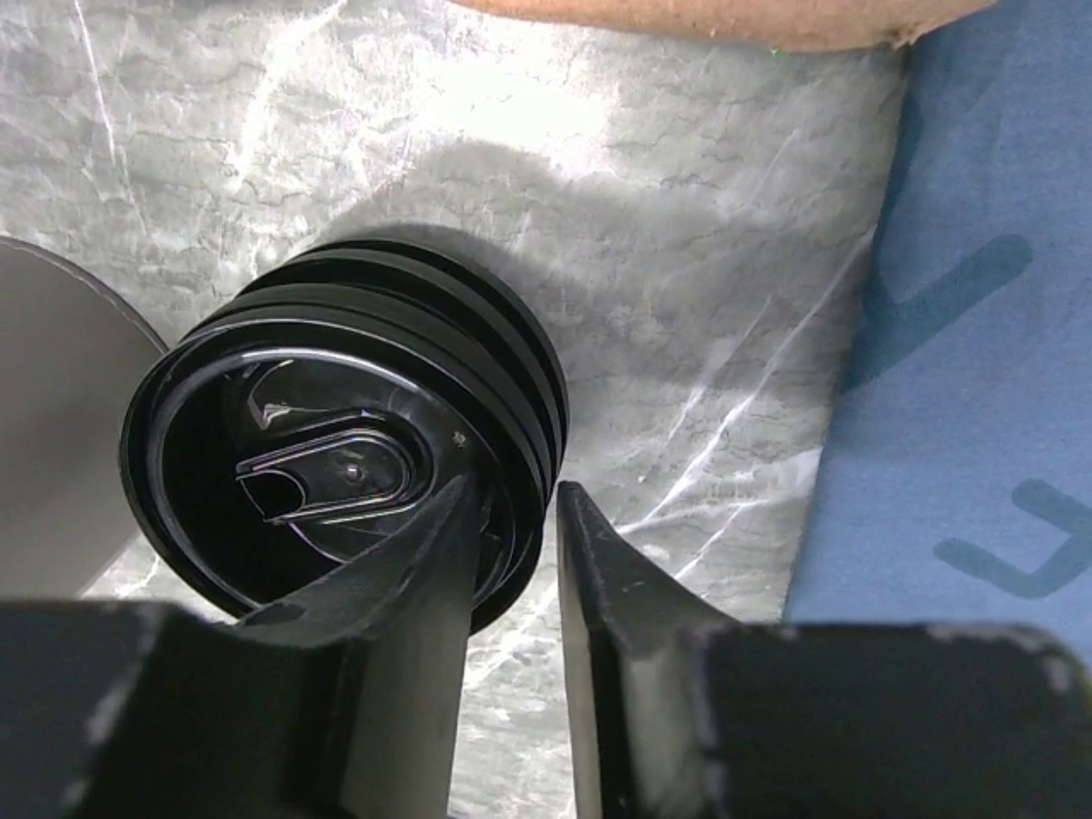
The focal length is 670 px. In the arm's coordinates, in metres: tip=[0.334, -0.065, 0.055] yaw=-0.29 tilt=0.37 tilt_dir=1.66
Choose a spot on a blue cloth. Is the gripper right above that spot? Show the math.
Blue cloth: at (952, 507)
Going straight down, the gripper lands at: (517, 493)
Offset right in the image ≈ 0.110 m
Offset up in the image ≈ -0.018 m
Image right, in the arm's axes = (cos(yaw), sin(yaw)) = (cos(-0.29), sin(-0.29)) = (0.958, -0.286)
Image up, in the arm's axes = (-sin(yaw), cos(yaw)) = (0.286, 0.958)
Move = offset right × image right + offset up × image up = 0.110 × (0.958, -0.286) + (-0.018) × (0.286, 0.958) = (0.100, -0.049) m
Target = tip + move = (0.334, -0.065) + (0.100, -0.049) = (0.434, -0.114) m
Length of the move = √(0.100² + (-0.049)²) = 0.111 m
Lined up (within 0.02 m)? 0.111 ≥ 0.02, so no
